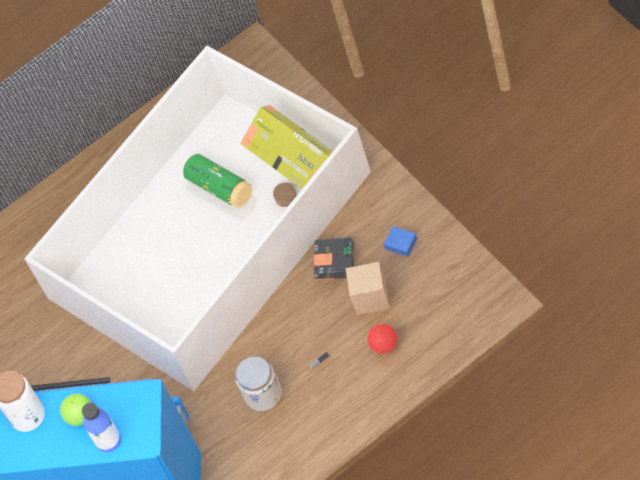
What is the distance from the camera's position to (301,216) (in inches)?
185.03

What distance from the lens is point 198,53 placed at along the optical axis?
16.579ft

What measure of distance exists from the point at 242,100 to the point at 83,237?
46.3 cm

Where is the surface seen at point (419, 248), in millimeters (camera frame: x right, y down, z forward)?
(202, 17, 4746)

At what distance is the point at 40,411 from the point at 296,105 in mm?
904

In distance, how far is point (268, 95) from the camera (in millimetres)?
4863

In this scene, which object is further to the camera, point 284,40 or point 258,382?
point 284,40

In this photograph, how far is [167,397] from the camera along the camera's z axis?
4.37m

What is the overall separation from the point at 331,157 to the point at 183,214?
0.38 metres

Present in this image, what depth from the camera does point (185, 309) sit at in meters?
4.77

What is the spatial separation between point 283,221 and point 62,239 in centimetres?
47.2

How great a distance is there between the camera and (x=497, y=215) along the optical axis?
5625mm

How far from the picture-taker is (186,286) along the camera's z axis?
4.80 metres

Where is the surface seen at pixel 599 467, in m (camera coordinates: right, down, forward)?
(0.629, 0.512, 5.248)

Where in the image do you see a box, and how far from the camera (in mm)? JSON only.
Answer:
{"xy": [285, 146], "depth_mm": 4728}

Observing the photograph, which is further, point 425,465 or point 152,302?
point 425,465

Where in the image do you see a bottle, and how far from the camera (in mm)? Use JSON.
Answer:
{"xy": [100, 428], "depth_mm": 4195}

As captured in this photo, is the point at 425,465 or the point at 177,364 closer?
the point at 177,364

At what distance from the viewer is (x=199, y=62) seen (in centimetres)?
487.9
